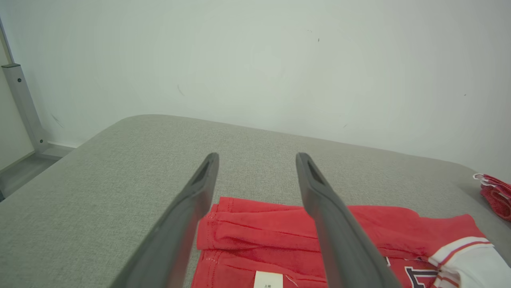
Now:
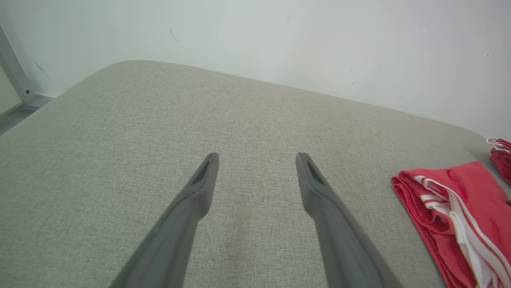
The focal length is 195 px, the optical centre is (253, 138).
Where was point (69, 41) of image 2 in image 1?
[86, 97]
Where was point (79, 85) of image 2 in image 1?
[94, 139]
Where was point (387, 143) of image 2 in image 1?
[376, 184]
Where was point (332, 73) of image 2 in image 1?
[324, 118]
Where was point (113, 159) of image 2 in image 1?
[124, 210]
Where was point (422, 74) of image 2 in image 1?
[407, 115]
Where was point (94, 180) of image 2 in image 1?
[107, 230]
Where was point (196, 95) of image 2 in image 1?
[199, 146]
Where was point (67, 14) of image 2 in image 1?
[87, 74]
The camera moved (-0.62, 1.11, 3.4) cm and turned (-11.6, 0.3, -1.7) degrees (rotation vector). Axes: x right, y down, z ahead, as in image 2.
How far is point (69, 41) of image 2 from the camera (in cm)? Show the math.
Match in image 1: (86, 97)
Lens distortion: too large to triangulate
Depth ~ 55.2 cm
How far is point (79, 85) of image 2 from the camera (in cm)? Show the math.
Match in image 1: (94, 139)
Lens distortion: too large to triangulate
Depth ~ 32.7 cm
